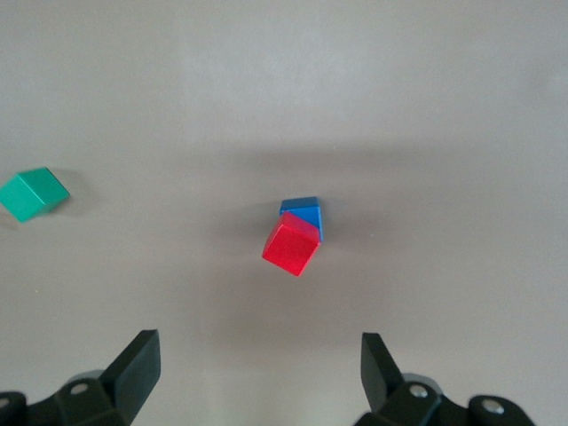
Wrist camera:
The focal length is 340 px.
| the red block at (293,243) measured width | 2 inches. |
| estimated depth of the green cube at (34,193) | 17 inches. |
